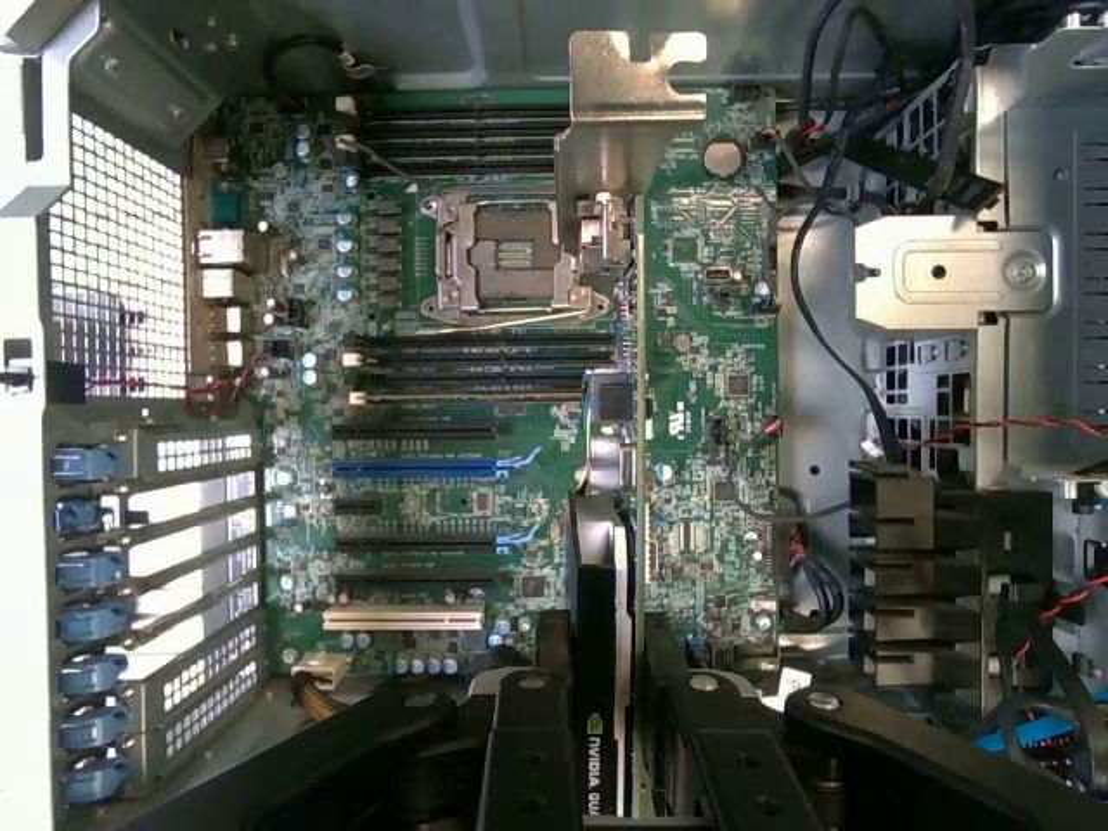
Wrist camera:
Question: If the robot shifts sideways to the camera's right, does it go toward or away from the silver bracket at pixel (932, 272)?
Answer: toward

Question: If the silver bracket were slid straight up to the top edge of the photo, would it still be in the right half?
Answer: yes

